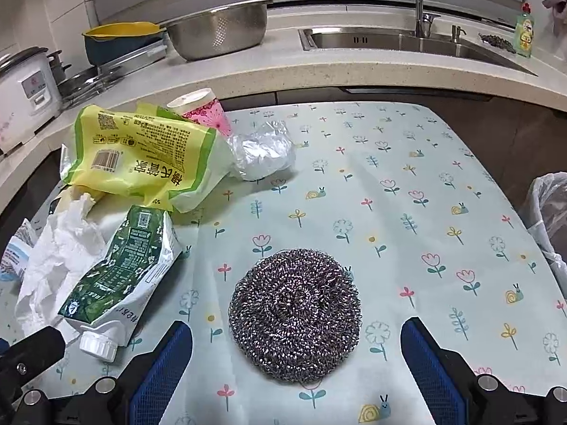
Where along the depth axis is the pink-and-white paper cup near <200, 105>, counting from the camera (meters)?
0.291 meters.
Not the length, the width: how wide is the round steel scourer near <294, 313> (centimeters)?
7.1 centimeters.
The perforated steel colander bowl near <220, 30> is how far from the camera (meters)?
0.476 meters.
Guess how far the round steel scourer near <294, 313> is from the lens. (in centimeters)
15.3 centimeters.
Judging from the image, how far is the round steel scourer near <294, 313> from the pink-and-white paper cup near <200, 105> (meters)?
0.263 meters.
